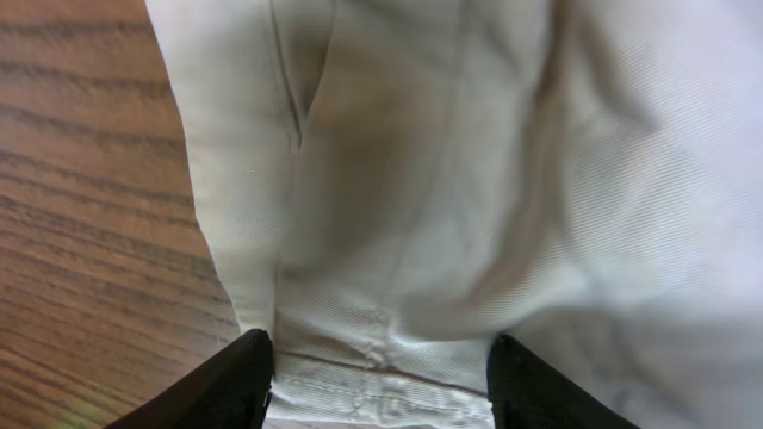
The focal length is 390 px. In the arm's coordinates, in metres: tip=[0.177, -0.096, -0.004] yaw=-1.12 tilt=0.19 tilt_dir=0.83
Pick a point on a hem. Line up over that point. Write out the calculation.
Hem: at (382, 381)
Going straight down, the gripper lands at: (380, 347)
Gap right in the image ≈ 0.000 m
Gap up in the image ≈ -0.011 m
Image right, in the arm's axes = (cos(yaw), sin(yaw)) = (cos(-1.12), sin(-1.12)) = (0.436, -0.900)
Image up, in the arm's axes = (-sin(yaw), cos(yaw)) = (0.900, 0.436)
Move = gap right * image right + gap up * image up = 0.000 * (0.436, -0.900) + (-0.011) * (0.900, 0.436) = (-0.010, -0.005) m
New position = tip + move = (0.177, -0.096) + (-0.010, -0.005) = (0.167, -0.101) m
Length of the move = sqrt((-0.010)^2 + (-0.005)^2) = 0.011 m
Lined up already (within 0.02 m)? 0.011 < 0.02, so yes
